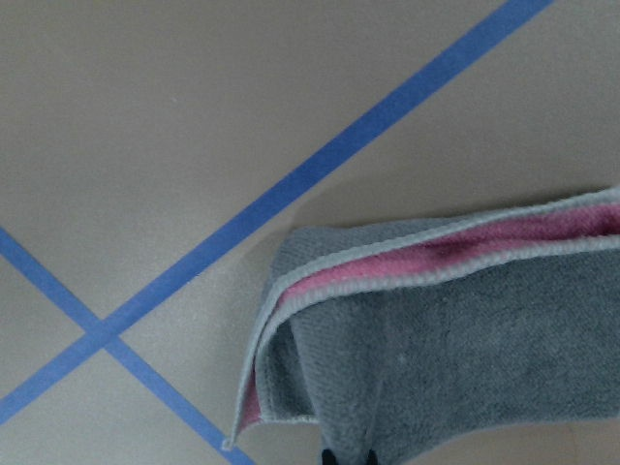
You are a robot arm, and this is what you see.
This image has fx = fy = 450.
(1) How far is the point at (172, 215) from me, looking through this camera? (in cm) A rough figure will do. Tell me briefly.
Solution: Somewhere near 18 cm.
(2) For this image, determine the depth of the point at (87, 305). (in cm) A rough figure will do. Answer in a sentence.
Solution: I'd say 20 cm.
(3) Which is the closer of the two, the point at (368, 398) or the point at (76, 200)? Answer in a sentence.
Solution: I'd say the point at (368, 398).
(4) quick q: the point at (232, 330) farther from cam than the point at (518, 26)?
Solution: yes
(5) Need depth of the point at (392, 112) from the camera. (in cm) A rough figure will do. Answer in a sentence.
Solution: The camera is 17 cm from the point at (392, 112).
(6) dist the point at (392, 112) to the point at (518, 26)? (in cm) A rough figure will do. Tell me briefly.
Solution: ~5 cm
